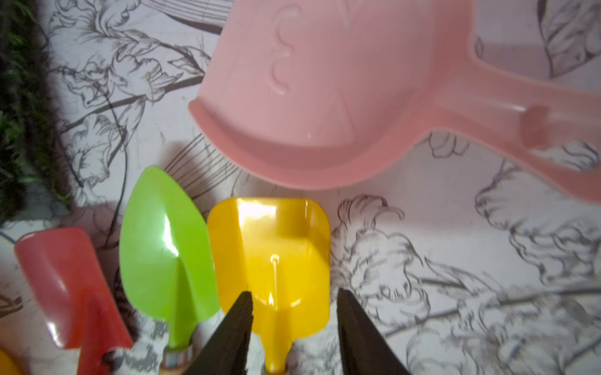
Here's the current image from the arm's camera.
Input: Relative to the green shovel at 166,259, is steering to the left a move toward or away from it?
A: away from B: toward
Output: B: toward
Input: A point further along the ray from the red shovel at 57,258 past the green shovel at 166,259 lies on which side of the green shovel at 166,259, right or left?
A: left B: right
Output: B: right
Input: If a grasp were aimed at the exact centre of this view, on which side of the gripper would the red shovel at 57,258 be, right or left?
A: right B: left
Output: B: left
